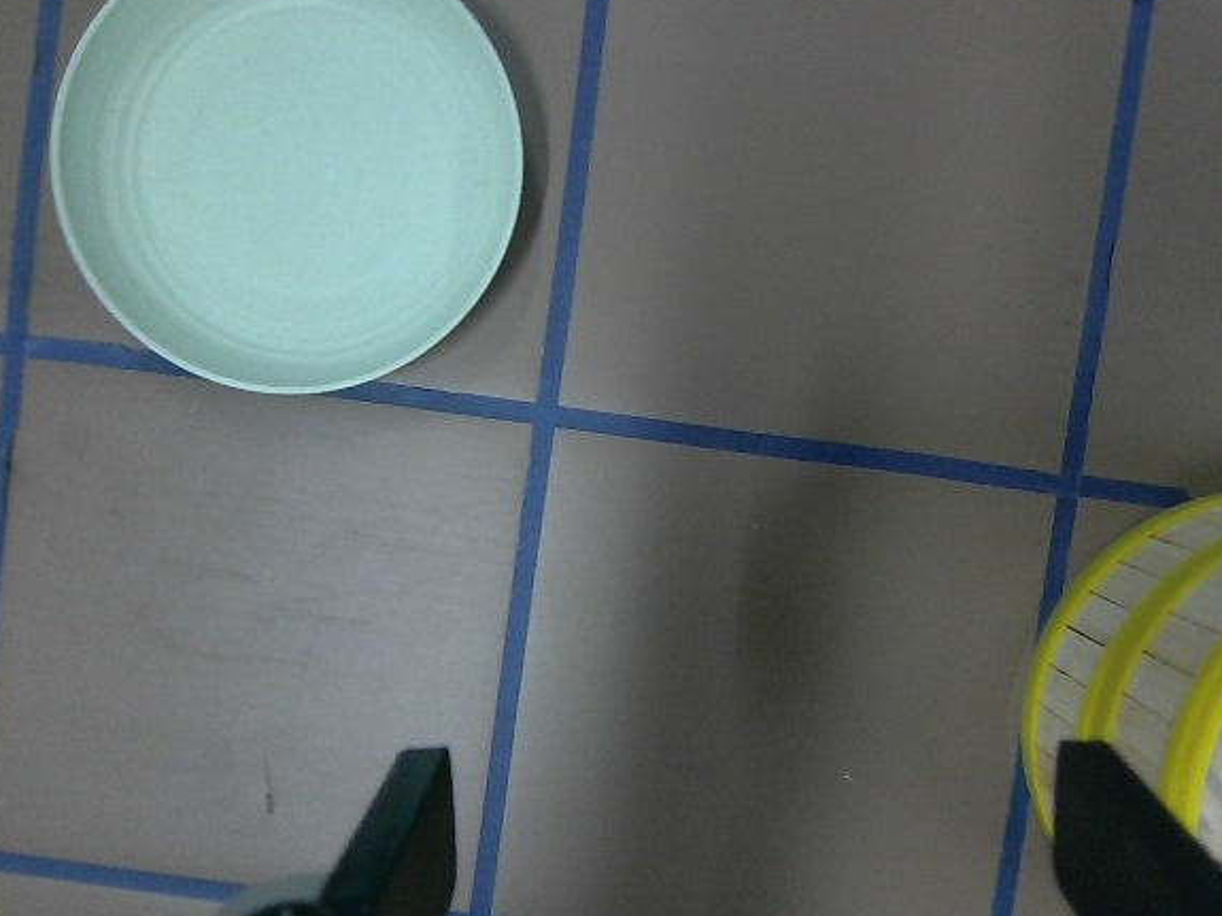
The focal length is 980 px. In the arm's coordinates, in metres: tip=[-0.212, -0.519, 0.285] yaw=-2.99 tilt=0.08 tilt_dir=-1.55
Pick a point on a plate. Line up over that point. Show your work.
Plate: pixel (281, 156)
Spot straight below the gripper: (692, 523)
Offset right in the image ≈ -0.183 m
Offset up in the image ≈ 0.169 m
Image right, in the arm's axes = (cos(yaw), sin(yaw)) = (cos(-2.99), sin(-2.99)) = (-0.989, -0.151)
Image up, in the arm's axes = (-sin(yaw), cos(yaw)) = (0.151, -0.989)
Move = offset right × image right + offset up × image up = -0.183 × (-0.989, -0.151) + 0.169 × (0.151, -0.989) = (0.207, -0.140) m
Goal = tip + move = (-0.212, -0.519) + (0.207, -0.140) = (-0.005, -0.659) m
Length of the move = √(0.207² + (-0.140)²) = 0.250 m
Lined up to begin with (within 0.02 m)? 0.250 ≥ 0.02, so no
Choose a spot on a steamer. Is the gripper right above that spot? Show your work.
Steamer: pixel (1195, 664)
Spot straight below the gripper: (692, 523)
Offset right in the image ≈ 0.174 m
Offset up in the image ≈ -0.036 m
Image right, in the arm's axes = (cos(yaw), sin(yaw)) = (cos(-2.99), sin(-2.99)) = (-0.989, -0.151)
Image up, in the arm's axes = (-sin(yaw), cos(yaw)) = (0.151, -0.989)
Move = offset right × image right + offset up × image up = 0.174 × (-0.989, -0.151) + (-0.036) × (0.151, -0.989) = (-0.178, 0.009) m
Goal = tip + move = (-0.212, -0.519) + (-0.178, 0.009) = (-0.390, -0.510) m
Length of the move = √((-0.178)² + 0.009²) = 0.178 m
Lined up (within 0.02 m)? 0.178 ≥ 0.02, so no
